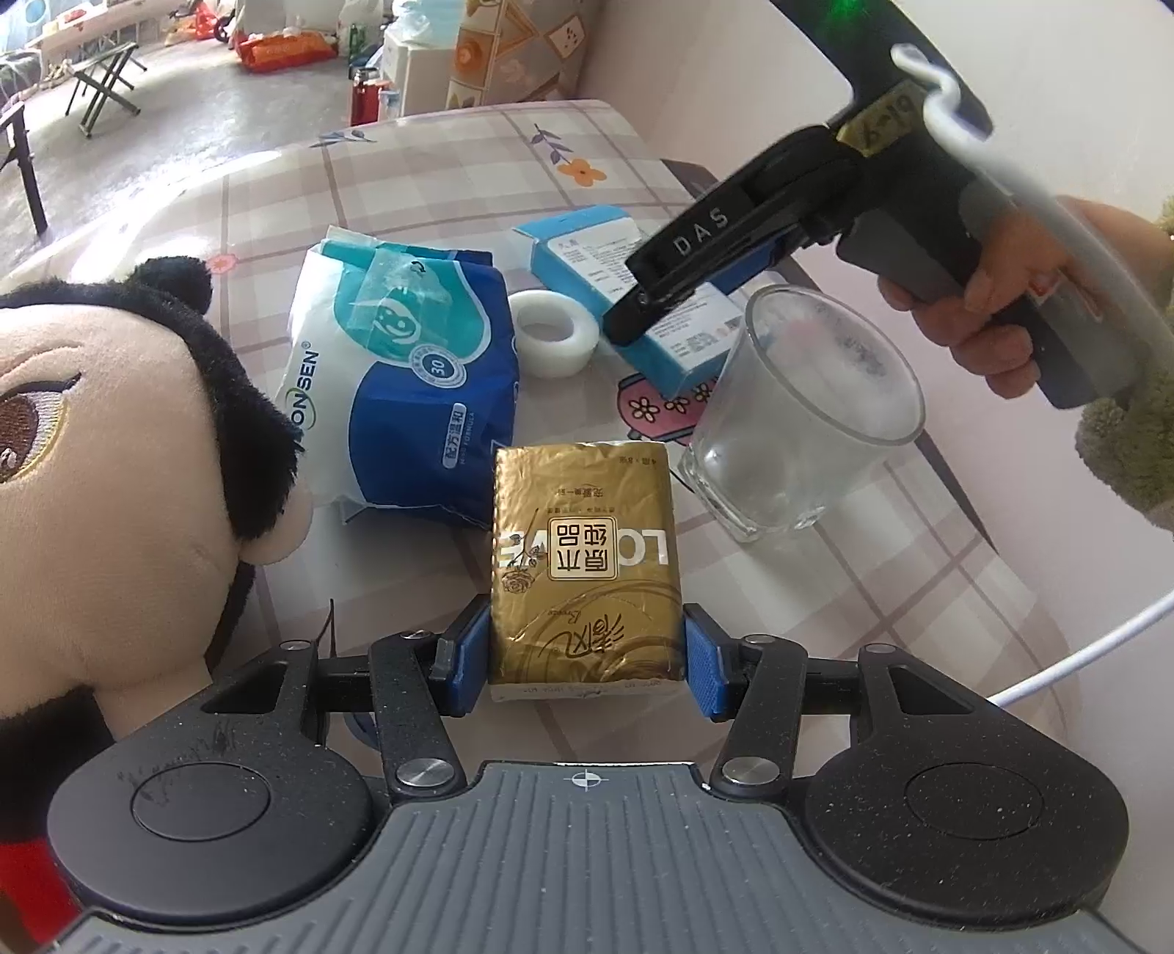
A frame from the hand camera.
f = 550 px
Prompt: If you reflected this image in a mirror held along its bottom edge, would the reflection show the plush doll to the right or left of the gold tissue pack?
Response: left

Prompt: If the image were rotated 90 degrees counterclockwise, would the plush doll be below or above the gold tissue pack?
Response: below

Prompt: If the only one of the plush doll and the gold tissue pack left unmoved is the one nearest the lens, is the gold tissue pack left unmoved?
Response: no

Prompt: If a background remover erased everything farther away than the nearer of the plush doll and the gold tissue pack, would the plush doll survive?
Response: yes

